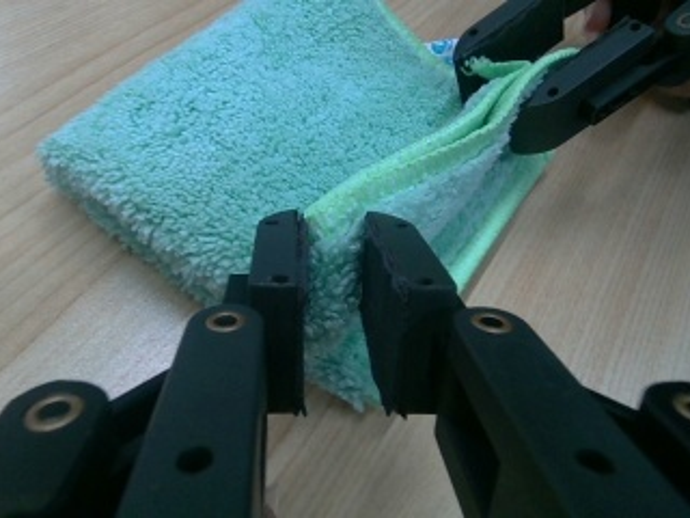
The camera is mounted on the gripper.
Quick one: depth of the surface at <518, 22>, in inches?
6.2 in

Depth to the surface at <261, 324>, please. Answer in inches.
2.8 in

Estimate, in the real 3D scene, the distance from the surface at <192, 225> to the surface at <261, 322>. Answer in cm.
6.0 cm

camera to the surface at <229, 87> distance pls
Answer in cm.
14.6 cm

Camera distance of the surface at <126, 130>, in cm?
13.1 cm

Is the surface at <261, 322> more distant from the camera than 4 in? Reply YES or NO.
NO

